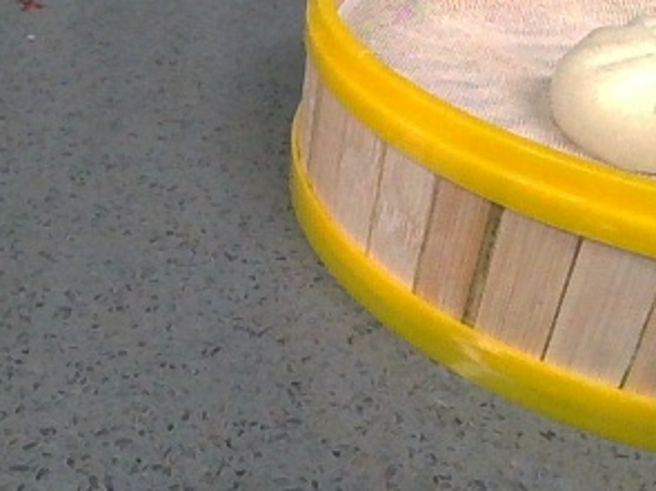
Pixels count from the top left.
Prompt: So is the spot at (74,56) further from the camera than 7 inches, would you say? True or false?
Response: true

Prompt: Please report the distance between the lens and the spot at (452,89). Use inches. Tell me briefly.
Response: The camera sees the spot at (452,89) at a depth of 11.9 inches.

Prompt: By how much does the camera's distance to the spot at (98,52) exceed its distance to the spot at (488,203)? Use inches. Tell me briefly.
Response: The depth of the spot at (98,52) exceeds that of the spot at (488,203) by 6.2 inches.

